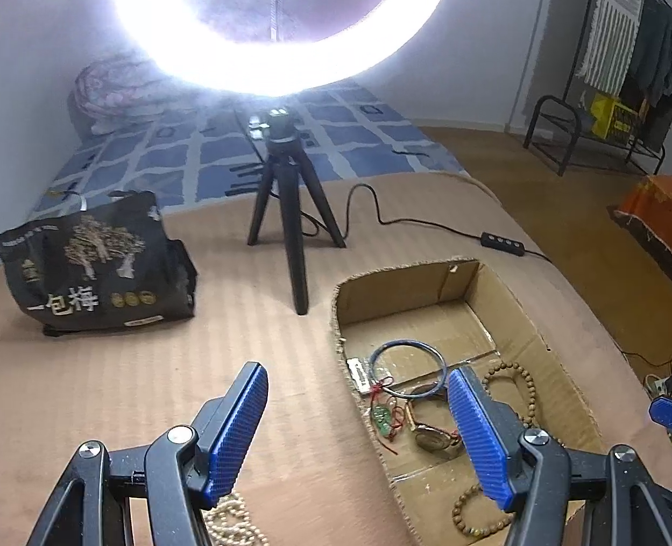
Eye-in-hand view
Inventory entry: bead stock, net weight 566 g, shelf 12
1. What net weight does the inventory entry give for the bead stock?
The entry gives a net weight of 566 g.
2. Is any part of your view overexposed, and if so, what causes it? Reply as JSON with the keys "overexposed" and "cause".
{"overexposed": true, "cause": "lit ring light at the top"}
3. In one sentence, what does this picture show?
It shows two robot grippers with blue pads over a cardboard-covered surface, with a box of jewellery, a black bag and a bright ring light on a tripod.
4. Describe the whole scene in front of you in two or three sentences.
A lit ring light on a black tripod stands on a surface covered in brown cardboard, with a black bag to its left and an open cardboard box holding a bangle, a watch and beaded jewellery to its right. My two blue-padded grippers reach in from the bottom, near a string of pale beads. Behind are a bed with a blue patterned cover and a dark metal rack with clothes hanging by it.
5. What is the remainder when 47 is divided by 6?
The remainder is 5.
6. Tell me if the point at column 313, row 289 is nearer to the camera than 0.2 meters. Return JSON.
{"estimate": false}
